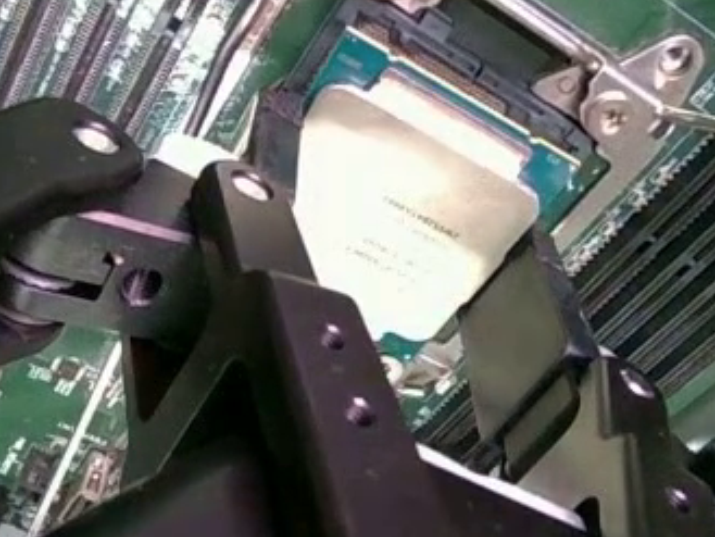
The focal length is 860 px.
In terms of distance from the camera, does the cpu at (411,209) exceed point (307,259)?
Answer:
yes
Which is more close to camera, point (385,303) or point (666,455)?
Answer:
point (666,455)
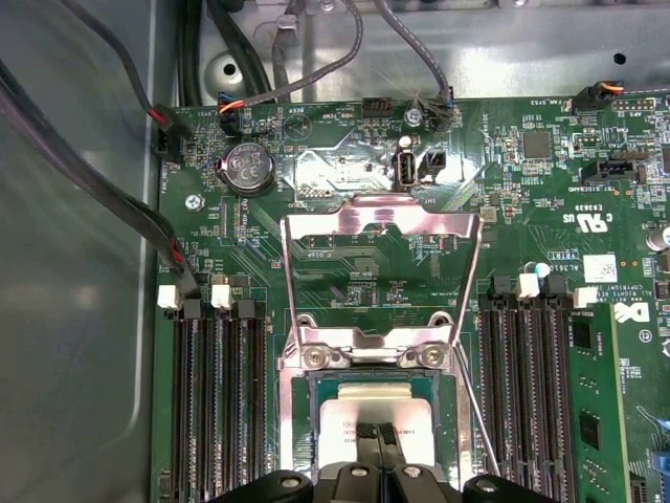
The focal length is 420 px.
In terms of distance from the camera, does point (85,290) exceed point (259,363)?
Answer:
no
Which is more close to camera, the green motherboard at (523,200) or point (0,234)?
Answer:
point (0,234)
